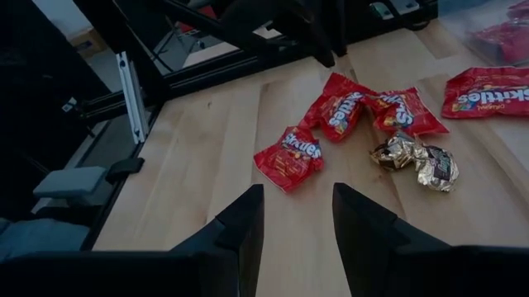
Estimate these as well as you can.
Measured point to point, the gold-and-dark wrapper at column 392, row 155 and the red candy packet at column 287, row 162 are 4 in apart.
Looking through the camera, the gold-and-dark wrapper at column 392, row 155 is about 9 in away.
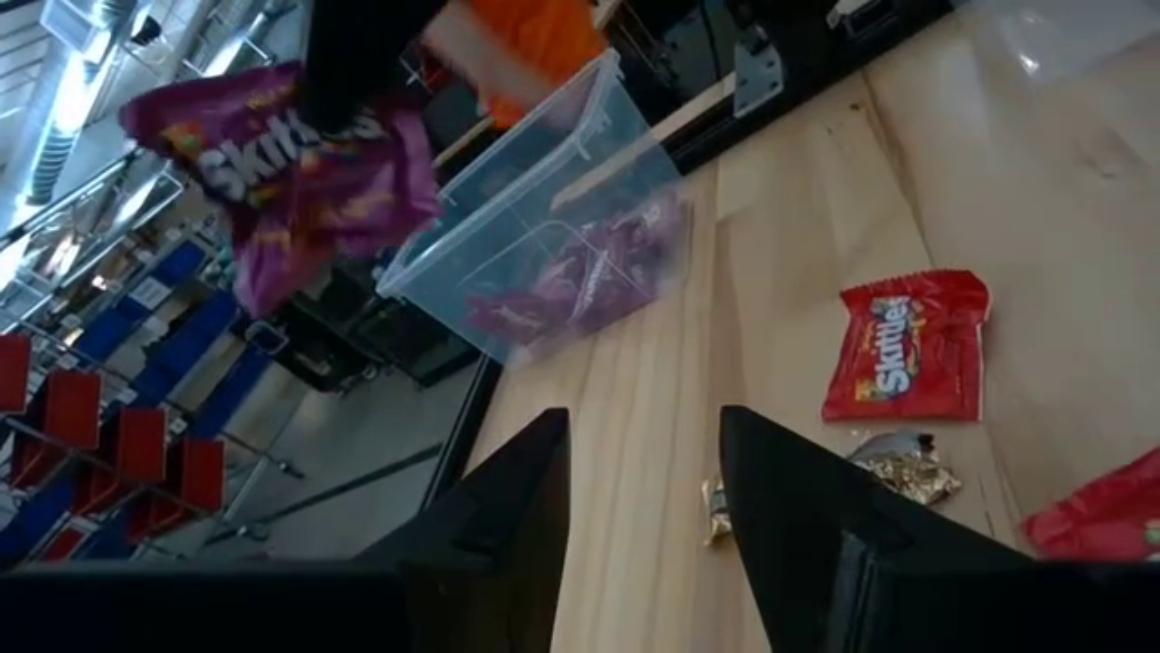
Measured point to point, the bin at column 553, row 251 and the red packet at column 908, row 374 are 11 in apart.
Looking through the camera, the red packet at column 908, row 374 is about 10 in away.
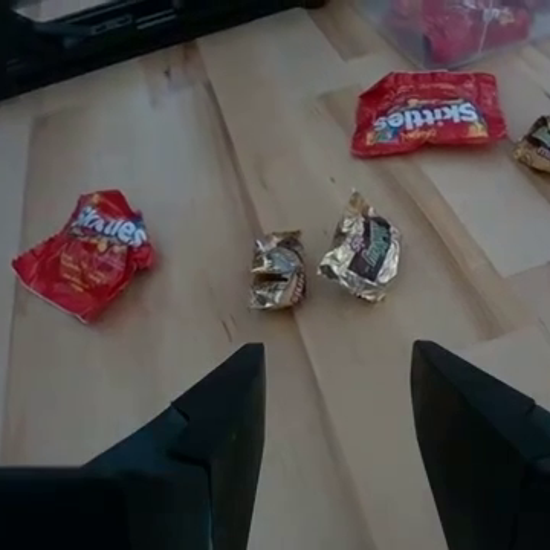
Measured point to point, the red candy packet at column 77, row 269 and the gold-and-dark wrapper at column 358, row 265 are 6 in apart.
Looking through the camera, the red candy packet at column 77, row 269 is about 10 in away.
